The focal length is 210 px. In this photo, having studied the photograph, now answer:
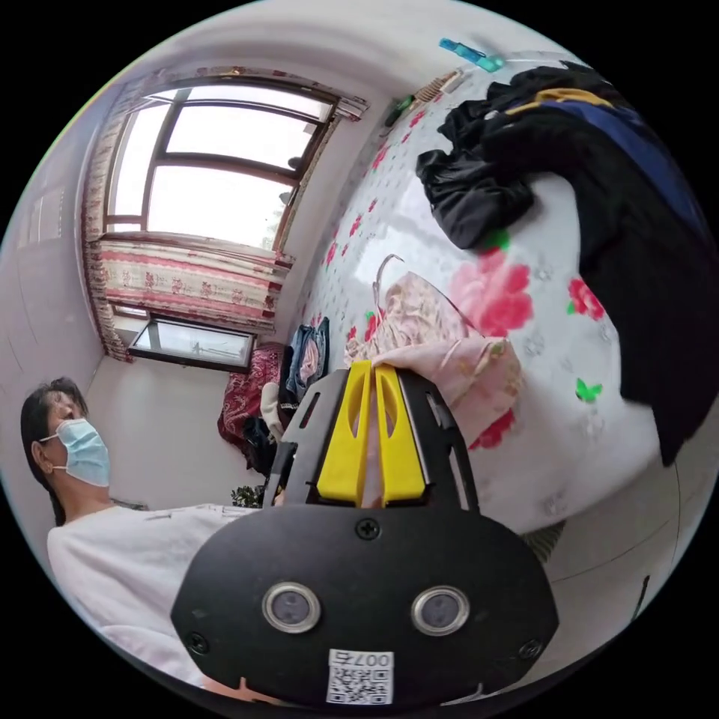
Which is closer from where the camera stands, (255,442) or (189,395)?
(255,442)

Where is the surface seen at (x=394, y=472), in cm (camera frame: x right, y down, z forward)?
(1.1, 3.5, 6.4)

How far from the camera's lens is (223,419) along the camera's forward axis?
169.2cm

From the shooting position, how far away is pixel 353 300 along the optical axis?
2.736 feet

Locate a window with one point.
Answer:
(216, 180)

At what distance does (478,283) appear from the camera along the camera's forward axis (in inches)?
12.96

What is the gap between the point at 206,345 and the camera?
1.84 meters

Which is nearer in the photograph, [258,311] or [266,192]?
[266,192]

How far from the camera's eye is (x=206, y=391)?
1.93 metres

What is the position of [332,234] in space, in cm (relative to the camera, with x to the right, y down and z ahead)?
(-22.1, -101.0, 140.2)

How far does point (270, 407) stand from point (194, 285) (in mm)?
1407

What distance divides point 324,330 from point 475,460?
2.917 ft

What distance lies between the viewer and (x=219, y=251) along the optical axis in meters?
1.29

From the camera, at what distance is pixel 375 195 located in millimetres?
830

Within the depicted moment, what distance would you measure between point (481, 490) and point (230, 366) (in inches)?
85.68

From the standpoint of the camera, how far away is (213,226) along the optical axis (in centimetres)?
131.4

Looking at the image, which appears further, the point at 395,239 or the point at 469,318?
the point at 395,239

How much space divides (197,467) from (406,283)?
87.94 inches
